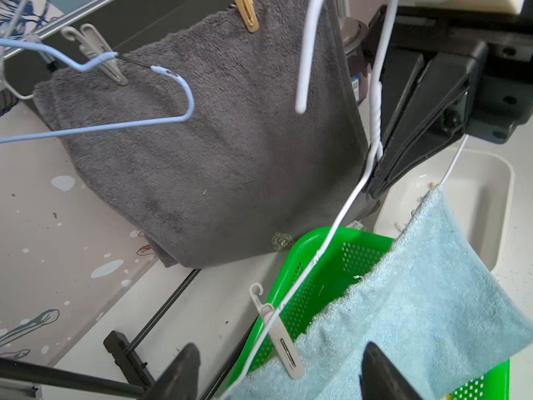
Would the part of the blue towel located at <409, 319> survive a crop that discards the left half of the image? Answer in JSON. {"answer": "yes"}
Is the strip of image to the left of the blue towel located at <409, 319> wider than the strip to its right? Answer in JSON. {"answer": "yes"}
